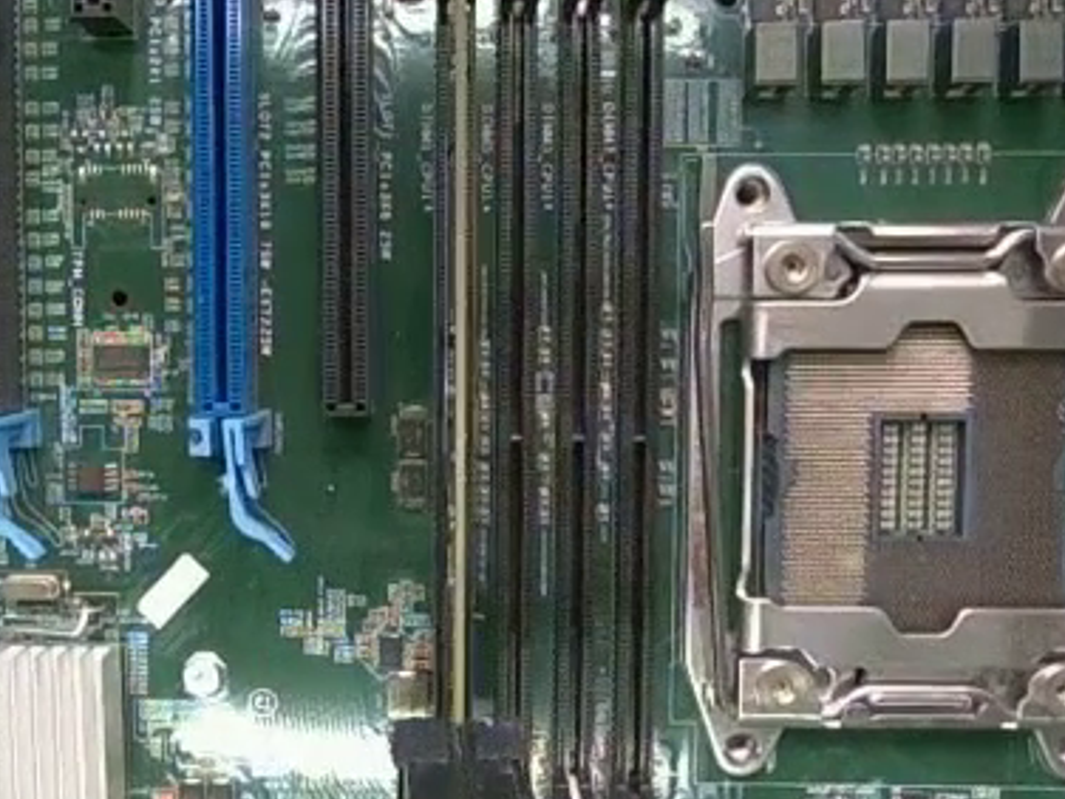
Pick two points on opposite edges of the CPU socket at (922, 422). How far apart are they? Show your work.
Actual size ~ 8.3 cm
Edge pixels: (920, 725), (924, 226)
Size in pixels = sqrt((924 - 920)**2 + (725 - 226)**2) = 499 px
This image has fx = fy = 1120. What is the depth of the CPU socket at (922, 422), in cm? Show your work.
Distance = focal length * actual size / size in pixels = 1120 * 8.3 / 499 = 18.6 cm
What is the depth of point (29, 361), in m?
0.20
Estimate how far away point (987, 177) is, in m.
0.18
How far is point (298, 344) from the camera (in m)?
0.19
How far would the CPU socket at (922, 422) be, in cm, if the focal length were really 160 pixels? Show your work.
Distance = focal length * actual size / size in pixels = 160 * 8.3 / 499 = 2.7 cm
